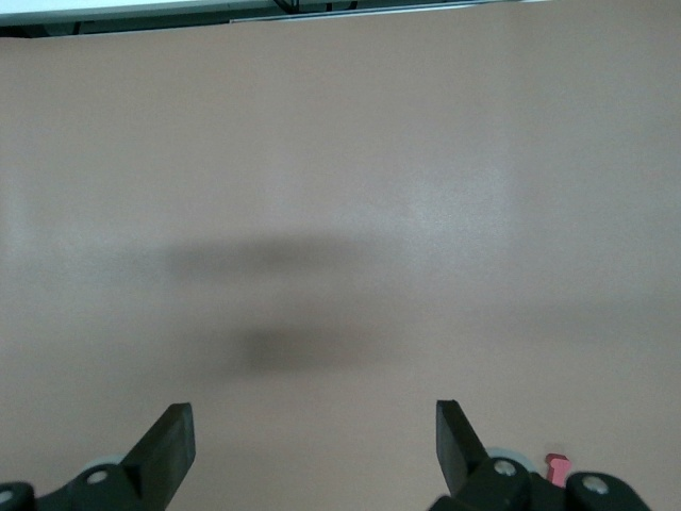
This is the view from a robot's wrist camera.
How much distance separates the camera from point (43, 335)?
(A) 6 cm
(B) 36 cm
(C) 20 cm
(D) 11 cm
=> B
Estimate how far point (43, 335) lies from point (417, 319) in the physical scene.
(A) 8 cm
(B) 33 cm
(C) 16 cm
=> B
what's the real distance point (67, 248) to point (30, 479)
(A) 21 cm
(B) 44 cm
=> A
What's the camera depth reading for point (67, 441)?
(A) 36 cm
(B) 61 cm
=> A
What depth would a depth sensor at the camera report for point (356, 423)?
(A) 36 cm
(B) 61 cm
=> A
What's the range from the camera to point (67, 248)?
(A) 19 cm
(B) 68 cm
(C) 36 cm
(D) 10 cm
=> C
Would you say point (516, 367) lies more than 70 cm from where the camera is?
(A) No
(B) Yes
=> A
